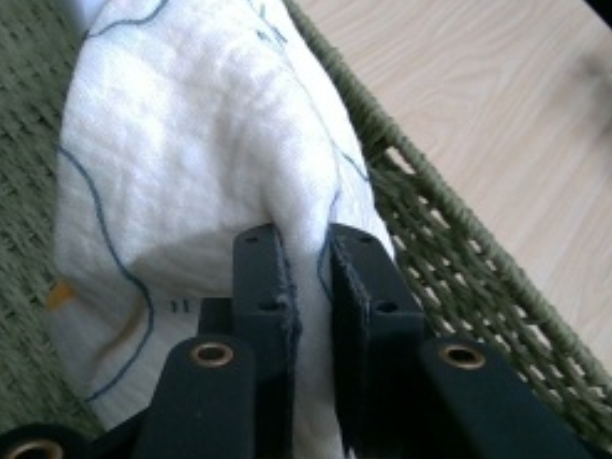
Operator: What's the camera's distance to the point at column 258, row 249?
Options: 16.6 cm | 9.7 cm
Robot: 9.7 cm
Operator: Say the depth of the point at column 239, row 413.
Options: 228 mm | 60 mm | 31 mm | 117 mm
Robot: 60 mm
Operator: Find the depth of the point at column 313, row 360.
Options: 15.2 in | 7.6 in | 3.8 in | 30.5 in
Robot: 3.8 in
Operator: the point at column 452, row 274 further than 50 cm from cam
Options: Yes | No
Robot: No
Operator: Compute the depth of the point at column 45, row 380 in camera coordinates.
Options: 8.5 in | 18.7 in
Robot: 8.5 in
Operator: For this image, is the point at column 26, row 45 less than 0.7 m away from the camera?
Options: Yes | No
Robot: Yes
